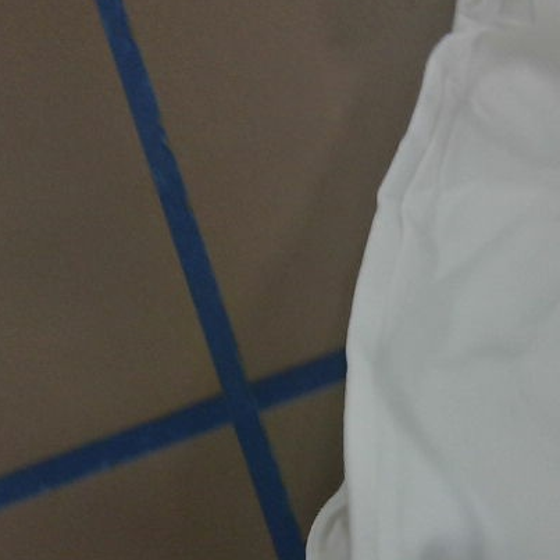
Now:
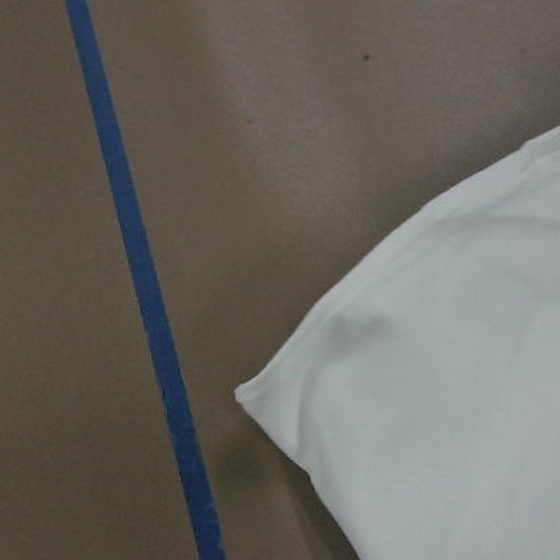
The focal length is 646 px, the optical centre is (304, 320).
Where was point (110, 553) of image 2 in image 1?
[54, 152]
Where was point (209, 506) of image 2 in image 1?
[153, 99]
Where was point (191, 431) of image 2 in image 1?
[131, 31]
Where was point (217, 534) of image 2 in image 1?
[162, 124]
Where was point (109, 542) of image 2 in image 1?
[52, 142]
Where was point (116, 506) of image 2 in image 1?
[58, 108]
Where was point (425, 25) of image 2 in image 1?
out of view
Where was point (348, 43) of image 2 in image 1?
out of view
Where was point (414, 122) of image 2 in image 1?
out of view
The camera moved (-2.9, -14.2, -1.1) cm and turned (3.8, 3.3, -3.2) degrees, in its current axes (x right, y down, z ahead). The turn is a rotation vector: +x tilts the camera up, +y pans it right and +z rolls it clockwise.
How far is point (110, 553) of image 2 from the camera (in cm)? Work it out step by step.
Same point in image 1: (54, 152)
Lens distortion: small
With the camera's turn undone = (54, 152) rotated by (-3.8, -3.3, 3.2) degrees = (23, 179)
Parallax in y = 179 - 553 = -374 px
Pixels from centre = 179 - 320 = -141 px
Depth = (focal length * move down - pixels from centre * move ahead) / parallax = (646 * (-14.2) - (-141) * (-1.1)) / (-374) = (-9173.2 - 155.1) / (-374) = -9328.3 / (-374) = 24.9 cm
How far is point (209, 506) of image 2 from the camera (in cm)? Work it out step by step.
Same point in image 1: (153, 99)
Lens distortion: small
With the camera's turn undone = (153, 99) rotated by (-3.8, -3.3, 3.2) degrees = (128, 134)
Parallax in y = 134 - 506 = -372 px
Pixels from centre = 134 - 320 = -186 px
Depth = (focal length * move down - pixels from centre * move ahead) / parallax = (646 * (-14.2) - (-186) * (-1.1)) / (-372) = (-9173.2 - 204.6) / (-372) = -9377.8 / (-372) = 25.2 cm
